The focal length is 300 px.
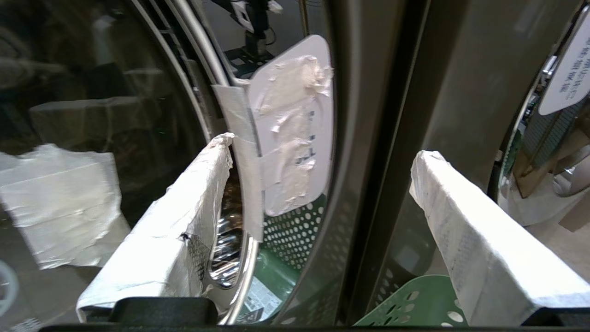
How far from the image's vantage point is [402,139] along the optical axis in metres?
0.252

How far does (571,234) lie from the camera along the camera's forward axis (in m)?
0.854

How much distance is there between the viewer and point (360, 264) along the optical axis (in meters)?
0.365

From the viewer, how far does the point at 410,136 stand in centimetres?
24.9

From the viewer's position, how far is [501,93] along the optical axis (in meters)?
0.227

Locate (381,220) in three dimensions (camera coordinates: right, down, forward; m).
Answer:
(0.090, 0.053, 0.314)

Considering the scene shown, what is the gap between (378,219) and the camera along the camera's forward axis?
31.4cm

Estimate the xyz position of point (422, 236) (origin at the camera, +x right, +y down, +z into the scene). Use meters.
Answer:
(0.149, 0.078, 0.350)

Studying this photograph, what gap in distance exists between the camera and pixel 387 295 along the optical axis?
407 millimetres

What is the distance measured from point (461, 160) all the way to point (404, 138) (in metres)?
0.066

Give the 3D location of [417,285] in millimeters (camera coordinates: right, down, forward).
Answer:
(157, 149, 384)

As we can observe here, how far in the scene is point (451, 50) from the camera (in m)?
0.203

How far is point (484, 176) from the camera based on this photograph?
0.285 meters
